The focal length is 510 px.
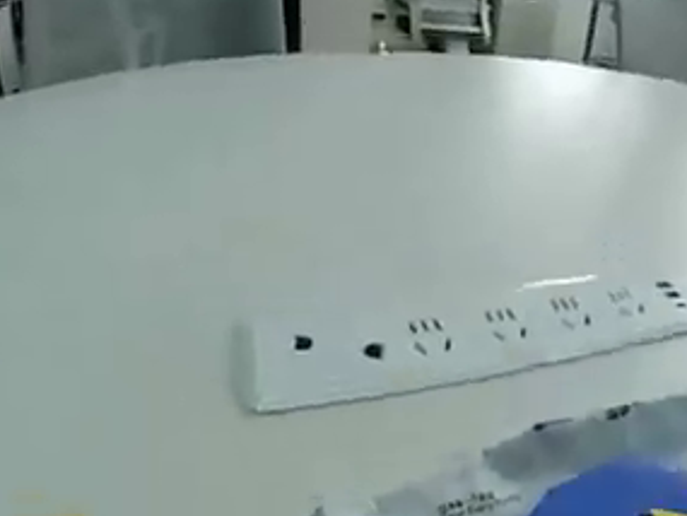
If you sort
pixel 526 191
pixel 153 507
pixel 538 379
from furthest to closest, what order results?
1. pixel 526 191
2. pixel 538 379
3. pixel 153 507

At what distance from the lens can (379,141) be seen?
1.422 ft

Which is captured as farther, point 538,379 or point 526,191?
point 526,191

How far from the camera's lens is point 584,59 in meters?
2.741

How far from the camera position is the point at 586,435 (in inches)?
6.96

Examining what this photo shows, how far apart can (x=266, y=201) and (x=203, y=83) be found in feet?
1.043

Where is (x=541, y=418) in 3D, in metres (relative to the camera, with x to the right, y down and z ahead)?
(0.087, 0.069, 0.203)

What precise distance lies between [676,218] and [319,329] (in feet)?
1.024

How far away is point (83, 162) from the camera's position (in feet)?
1.339

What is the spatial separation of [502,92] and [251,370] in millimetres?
495

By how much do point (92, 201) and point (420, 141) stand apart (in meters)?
0.276

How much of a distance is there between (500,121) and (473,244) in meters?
0.239

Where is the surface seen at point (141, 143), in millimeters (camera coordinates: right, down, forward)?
(-186, -107, 436)

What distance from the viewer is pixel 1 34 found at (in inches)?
99.08

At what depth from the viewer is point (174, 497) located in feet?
0.559

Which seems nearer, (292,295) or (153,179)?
(292,295)

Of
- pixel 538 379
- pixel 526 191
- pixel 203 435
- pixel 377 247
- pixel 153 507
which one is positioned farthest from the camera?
pixel 526 191

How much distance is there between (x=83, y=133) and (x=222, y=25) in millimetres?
381

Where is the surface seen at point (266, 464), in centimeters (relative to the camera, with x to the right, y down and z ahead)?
(-3.1, 8.0, 18.6)

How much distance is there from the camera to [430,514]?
0.160 m

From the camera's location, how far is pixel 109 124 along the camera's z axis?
1.584 ft

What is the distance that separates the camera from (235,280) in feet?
0.904

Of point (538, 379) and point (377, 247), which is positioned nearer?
point (538, 379)
